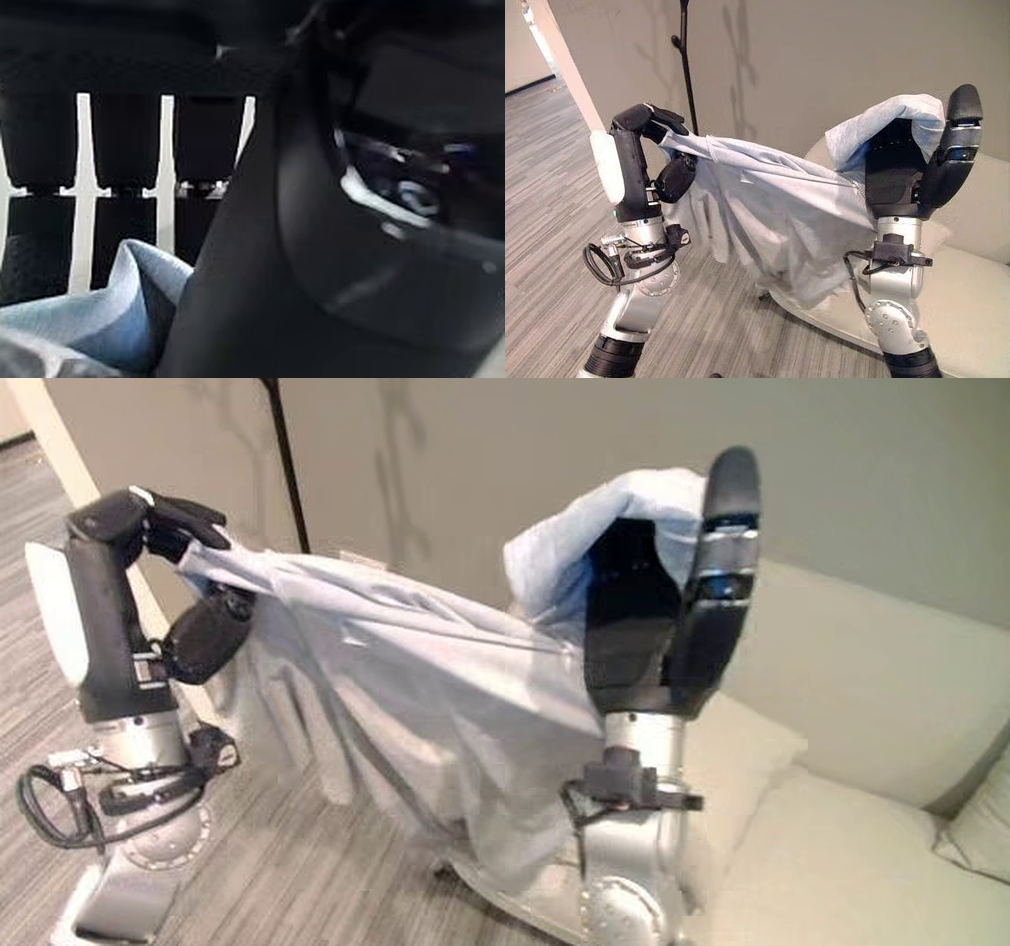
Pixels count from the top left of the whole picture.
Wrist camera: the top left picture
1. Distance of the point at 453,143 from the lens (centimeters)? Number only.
6.9
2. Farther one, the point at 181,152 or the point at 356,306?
point at 181,152
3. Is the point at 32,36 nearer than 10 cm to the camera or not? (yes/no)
Yes.
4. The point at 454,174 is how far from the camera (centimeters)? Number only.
6.7
